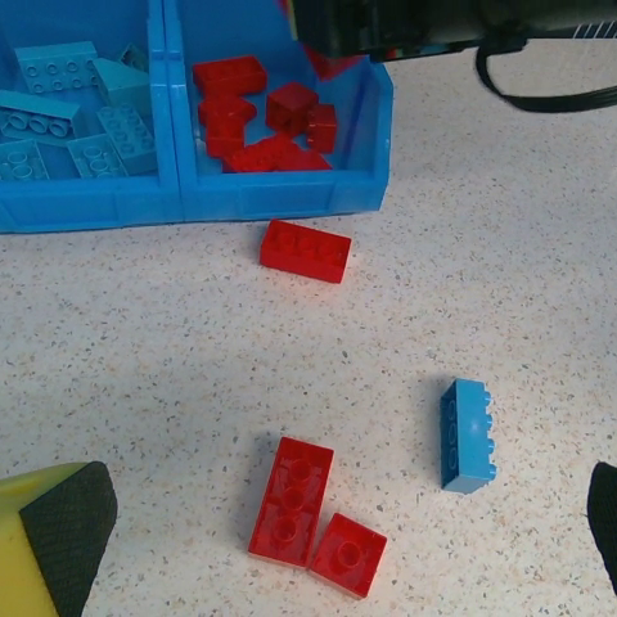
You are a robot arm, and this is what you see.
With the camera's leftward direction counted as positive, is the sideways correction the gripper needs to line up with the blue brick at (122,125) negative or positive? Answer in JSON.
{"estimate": "positive"}
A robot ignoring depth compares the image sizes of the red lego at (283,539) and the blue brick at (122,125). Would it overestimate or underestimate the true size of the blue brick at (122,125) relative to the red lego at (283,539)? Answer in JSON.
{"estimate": "underestimate"}
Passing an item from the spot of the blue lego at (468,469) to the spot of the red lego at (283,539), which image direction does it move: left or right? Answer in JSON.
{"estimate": "left"}
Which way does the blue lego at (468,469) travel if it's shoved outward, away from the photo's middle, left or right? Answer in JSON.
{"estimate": "right"}
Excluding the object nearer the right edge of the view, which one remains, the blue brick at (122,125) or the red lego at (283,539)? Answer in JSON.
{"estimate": "the blue brick"}
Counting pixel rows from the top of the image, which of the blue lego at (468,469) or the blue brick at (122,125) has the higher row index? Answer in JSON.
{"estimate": "the blue lego"}
